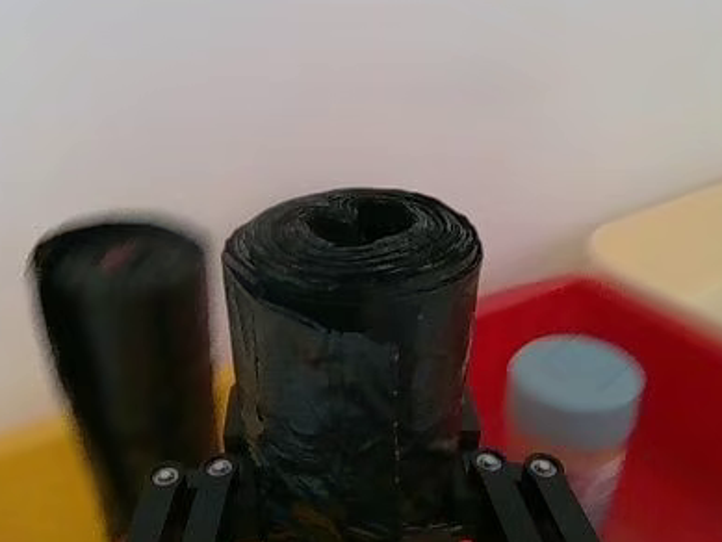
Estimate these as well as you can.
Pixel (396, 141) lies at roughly 35.7cm from the camera.
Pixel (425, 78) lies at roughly 35.3cm from the camera.
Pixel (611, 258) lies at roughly 42.4cm from the camera.
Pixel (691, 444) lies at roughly 35.2cm from the camera.
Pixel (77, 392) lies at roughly 19.3cm from the camera.
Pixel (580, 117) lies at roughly 42.2cm from the camera.
